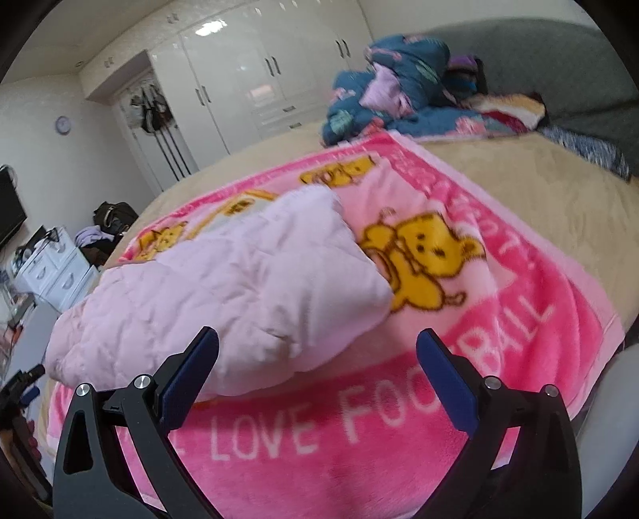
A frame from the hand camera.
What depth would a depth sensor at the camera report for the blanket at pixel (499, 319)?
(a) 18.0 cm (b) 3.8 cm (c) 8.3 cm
(a) 18.0 cm

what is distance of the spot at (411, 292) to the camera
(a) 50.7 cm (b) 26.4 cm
(b) 26.4 cm

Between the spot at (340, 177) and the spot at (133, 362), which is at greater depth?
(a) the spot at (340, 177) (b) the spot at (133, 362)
(a) the spot at (340, 177)

